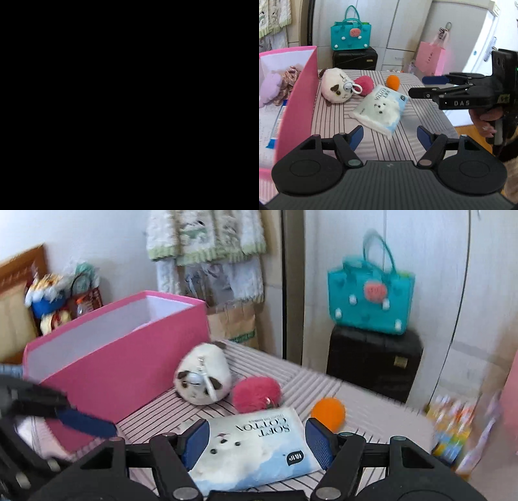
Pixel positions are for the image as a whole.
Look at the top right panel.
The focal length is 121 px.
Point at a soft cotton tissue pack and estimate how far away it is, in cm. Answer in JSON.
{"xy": [381, 110], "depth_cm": 25.0}
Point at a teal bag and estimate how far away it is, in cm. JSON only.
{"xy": [350, 36], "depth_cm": 72.1}
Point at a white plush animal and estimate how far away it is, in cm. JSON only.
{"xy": [336, 92], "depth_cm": 22.4}
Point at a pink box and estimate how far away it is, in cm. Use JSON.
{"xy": [298, 103], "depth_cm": 13.0}
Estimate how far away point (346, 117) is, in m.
0.236
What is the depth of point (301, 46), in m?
0.210
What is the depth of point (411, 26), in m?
0.971
